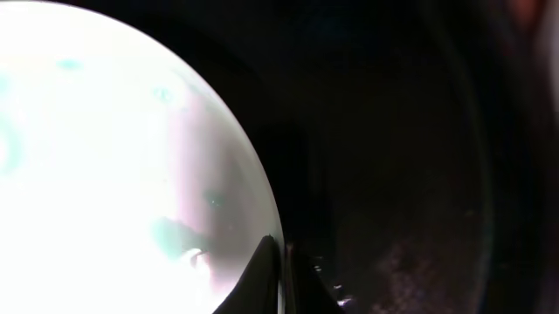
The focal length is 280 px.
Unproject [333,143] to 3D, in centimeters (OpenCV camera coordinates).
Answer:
(2.4, -0.5, 12.3)

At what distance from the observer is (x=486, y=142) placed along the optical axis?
0.122 m

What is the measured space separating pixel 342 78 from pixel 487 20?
0.219 feet

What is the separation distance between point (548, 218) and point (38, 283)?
0.216 metres

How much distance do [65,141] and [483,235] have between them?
0.184 metres

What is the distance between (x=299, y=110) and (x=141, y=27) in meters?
0.076

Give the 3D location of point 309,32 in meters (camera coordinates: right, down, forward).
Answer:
(0.014, -0.053, 0.121)

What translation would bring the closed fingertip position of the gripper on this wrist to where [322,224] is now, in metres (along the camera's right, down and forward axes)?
(0.020, -0.005, 0.029)

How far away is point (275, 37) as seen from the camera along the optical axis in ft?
0.399

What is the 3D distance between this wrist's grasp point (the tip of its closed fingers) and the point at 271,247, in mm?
14

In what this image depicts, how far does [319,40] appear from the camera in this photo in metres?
0.121

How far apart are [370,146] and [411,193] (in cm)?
2.8

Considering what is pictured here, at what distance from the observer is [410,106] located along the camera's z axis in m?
0.124

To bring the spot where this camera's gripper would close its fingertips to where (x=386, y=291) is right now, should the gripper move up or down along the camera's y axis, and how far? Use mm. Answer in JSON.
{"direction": "down", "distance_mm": 26}

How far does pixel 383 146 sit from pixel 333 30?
0.054 meters

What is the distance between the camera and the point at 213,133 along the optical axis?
0.111 m

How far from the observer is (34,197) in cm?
11.6

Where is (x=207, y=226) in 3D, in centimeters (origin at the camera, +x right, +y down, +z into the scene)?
(-2.7, 2.8, 11.1)

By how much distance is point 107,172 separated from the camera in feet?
0.376

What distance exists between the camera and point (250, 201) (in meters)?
0.109

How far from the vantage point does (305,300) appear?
57 mm

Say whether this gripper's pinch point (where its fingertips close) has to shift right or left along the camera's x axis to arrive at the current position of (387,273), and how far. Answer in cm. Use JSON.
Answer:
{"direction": "right", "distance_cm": 5.0}
